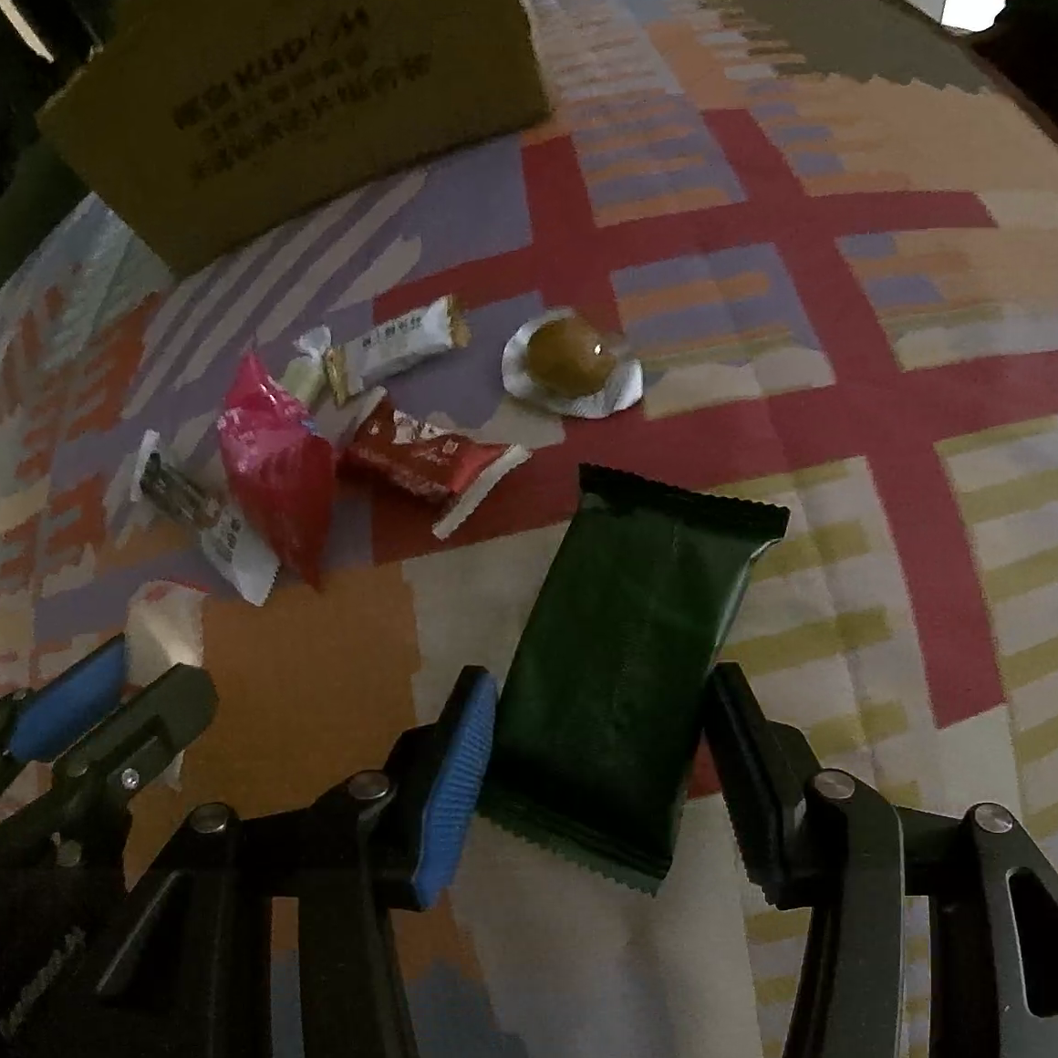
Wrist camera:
Q1. Which of the dark green packet at <599, 711> or the red wrapper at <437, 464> would a wiper moving downward from the image's top border reach sooner?
A1. the red wrapper

Q2. To bring the dark green packet at <599, 711> horizontally closer to the red wrapper, is moving it leftward in the image the wrong way?
A2. no

Q3. If the image is revealed gradually from the bottom up, which of the dark green packet at <599, 711> or the red wrapper appears last?
A3. the red wrapper

Q4. When the red wrapper and the dark green packet at <599, 711> are slid together sideways, which edge of the dark green packet at <599, 711> makes contact, right or left?
A4. left

